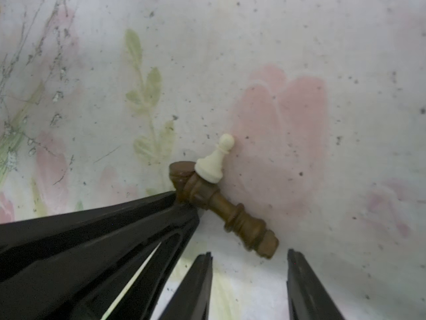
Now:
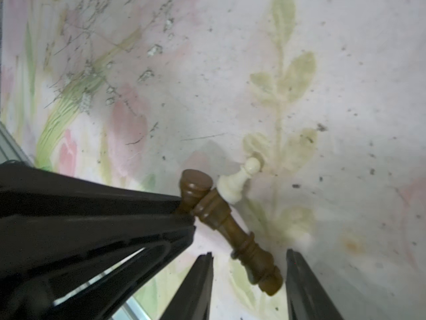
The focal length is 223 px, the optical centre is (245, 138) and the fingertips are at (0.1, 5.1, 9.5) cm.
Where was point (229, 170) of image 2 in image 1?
[131, 173]
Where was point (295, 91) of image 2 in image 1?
[154, 97]
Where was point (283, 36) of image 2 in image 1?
[137, 61]
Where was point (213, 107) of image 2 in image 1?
[108, 127]
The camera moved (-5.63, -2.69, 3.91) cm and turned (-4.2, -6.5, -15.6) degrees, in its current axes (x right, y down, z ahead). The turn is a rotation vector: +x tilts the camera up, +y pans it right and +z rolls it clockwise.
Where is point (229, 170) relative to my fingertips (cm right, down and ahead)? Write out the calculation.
Match in image 1: (131, 173)
Lens distortion: small
Without the rotation = (131, 173) rotated by (4.2, 6.5, 15.6) degrees = (159, 128)
Shift in x = 159 - 229 = -70 px
Pixels from centre = 159 - 245 = -86 px
Depth = (focal length × move right - pixels from centre × move ahead) / shift = (223 × (-5.63) - (-86) × 3.91) / (-70) = (-1255.49 - (-336.26)) / (-70) = -919.23 / (-70) = 13.1 cm
Right of the camera = (x - centre x) × depth / focal length = (229 - 245) × 13.1 / 223 = -0.9 cm
Down from the camera = (y - centre y) × depth / focal length = (170 - 138) × 13.1 / 223 = 1.9 cm
Offset = (right, down, depth) - fingertips = (-0.9, 1.9, 13.1) - (0.1, 5.1, 9.5) = (-1.0, -3.2, 3.6) cm
Would closing now pinch that exact spot? no
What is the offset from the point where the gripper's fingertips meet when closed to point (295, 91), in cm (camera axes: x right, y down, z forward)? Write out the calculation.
Match in image 1: (154, 97)
Lens distortion: small
Without the rotation = (154, 97) rotated by (4.2, 6.5, 15.6) degrees = (197, 62)
Shift in x = 197 - 295 = -98 px
Pixels from centre = 197 - 245 = -48 px
Depth = (focal length × move right - pixels from centre × move ahead) / shift = (223 × (-5.63) - (-48) × 3.91) / (-98) = (-1255.49 - (-187.68)) / (-98) = -1067.81 / (-98) = 10.9 cm
Right of the camera ≈ 2.5 cm
Down from the camera ≈ -2.1 cm
Offset = (right, down, depth) - fingertips = (2.5, -2.1, 10.9) - (0.1, 5.1, 9.5) = (2.4, -7.2, 1.4) cm
Would closing now pinch that exact spot? no
